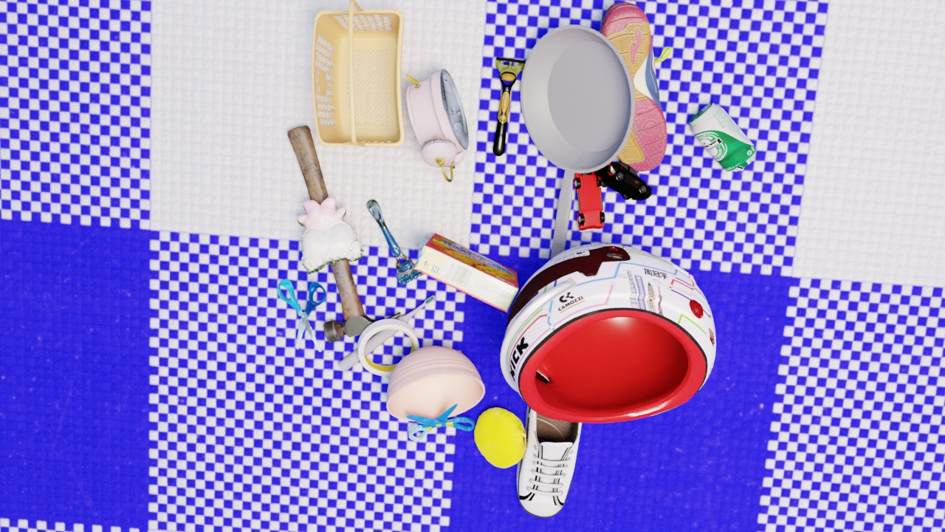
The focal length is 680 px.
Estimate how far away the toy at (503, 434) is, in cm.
106.0
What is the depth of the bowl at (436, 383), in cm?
102.6
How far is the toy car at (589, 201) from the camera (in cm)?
102.5
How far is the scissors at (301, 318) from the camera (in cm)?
104.3
